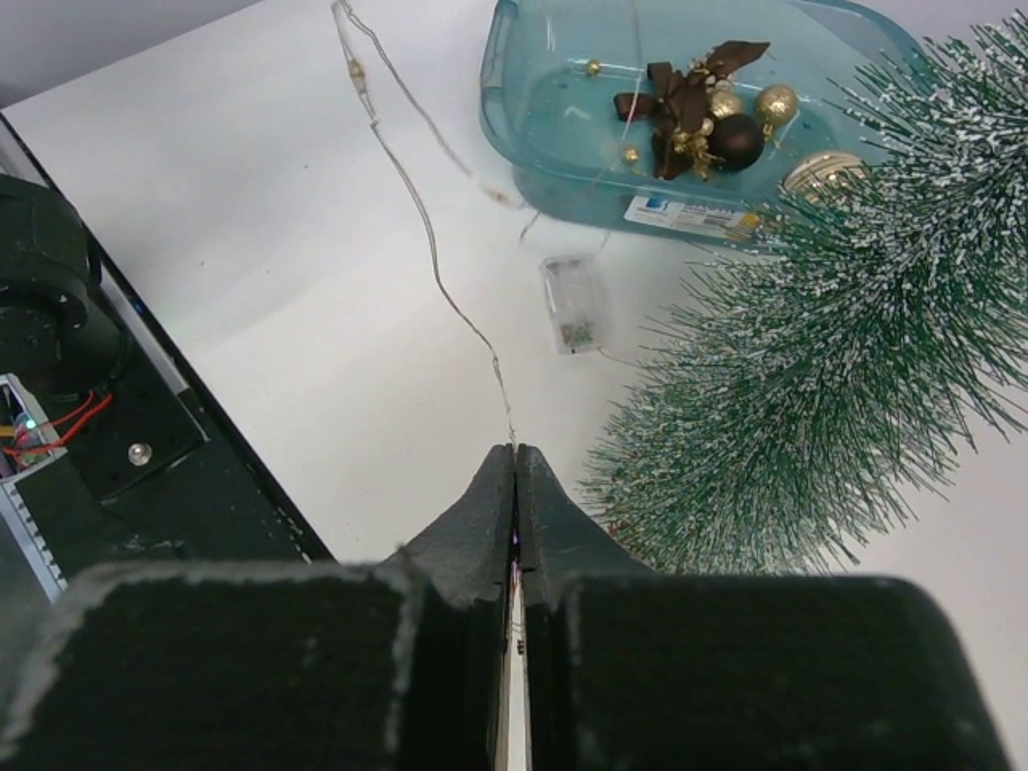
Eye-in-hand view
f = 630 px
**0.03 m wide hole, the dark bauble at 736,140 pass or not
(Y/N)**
N.

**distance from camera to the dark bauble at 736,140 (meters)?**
0.53 m.

